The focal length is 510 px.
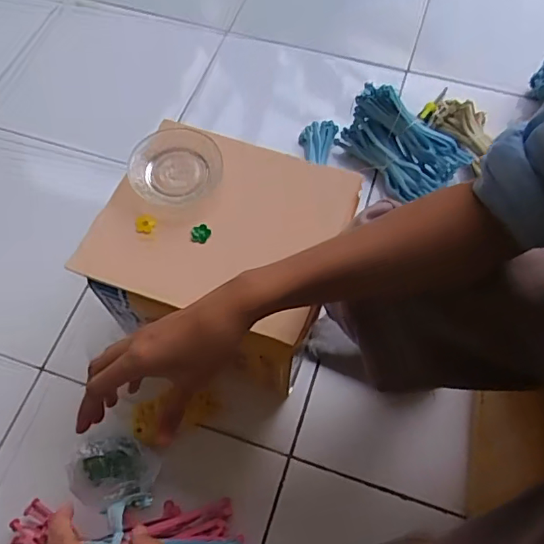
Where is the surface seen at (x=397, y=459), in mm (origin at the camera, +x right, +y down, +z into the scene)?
(174, 259, 699)

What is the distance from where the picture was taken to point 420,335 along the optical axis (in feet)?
1.35

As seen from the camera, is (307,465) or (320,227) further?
(307,465)

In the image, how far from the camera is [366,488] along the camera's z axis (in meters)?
0.69

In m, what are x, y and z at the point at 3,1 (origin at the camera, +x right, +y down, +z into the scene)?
(-0.620, -0.626, 1.170)

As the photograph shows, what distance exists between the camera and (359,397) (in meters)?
0.72

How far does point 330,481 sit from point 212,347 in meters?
0.45

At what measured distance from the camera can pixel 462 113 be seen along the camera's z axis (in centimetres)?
89.9

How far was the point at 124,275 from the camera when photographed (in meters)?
0.56

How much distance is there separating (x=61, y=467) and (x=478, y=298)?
63.5 centimetres

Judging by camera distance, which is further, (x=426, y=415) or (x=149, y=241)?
(x=426, y=415)

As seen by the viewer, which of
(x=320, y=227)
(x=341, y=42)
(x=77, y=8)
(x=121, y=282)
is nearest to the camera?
(x=121, y=282)

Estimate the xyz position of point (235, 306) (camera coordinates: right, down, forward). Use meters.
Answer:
(-0.024, 0.023, 0.341)

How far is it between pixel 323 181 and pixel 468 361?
28.4 cm

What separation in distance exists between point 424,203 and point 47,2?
1.14 metres

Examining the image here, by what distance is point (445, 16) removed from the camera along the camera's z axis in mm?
1320

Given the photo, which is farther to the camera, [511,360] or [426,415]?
[426,415]

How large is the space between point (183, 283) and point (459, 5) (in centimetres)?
117.8

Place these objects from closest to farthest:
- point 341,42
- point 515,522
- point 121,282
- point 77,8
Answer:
1. point 515,522
2. point 121,282
3. point 77,8
4. point 341,42

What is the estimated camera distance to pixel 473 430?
26.13 inches

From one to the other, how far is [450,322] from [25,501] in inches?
24.82

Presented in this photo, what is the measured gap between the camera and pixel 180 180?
24.22 inches

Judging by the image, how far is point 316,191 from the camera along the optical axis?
619mm
